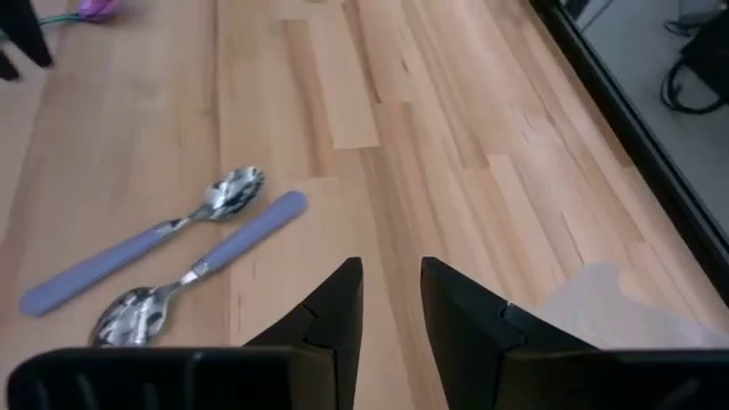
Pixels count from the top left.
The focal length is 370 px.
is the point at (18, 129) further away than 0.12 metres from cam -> Yes
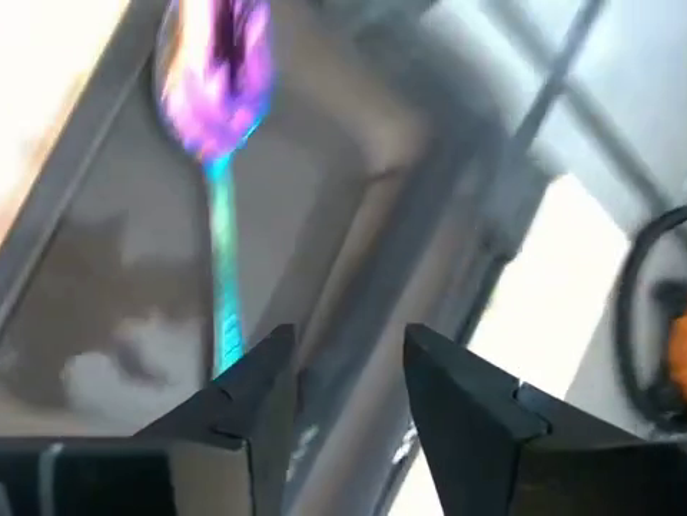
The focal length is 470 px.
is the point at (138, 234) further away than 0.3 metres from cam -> No
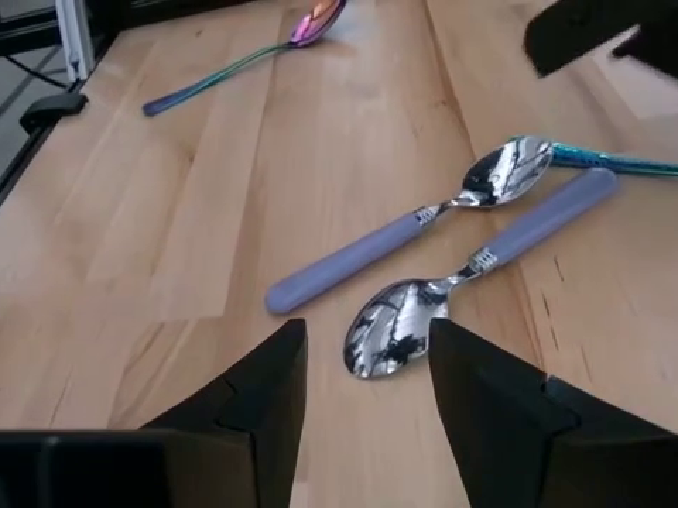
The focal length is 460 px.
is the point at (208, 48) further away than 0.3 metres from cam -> Yes
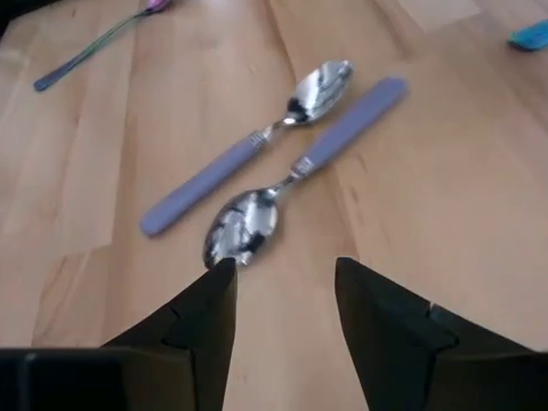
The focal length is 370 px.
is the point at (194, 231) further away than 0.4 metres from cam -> No
